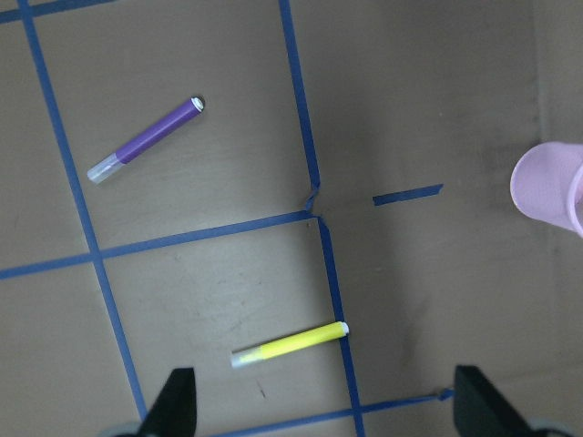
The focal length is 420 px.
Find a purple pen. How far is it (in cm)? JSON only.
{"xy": [193, 106], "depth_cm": 40.3}
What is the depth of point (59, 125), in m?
0.41
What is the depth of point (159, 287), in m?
0.45
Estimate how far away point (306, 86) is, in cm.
41.4
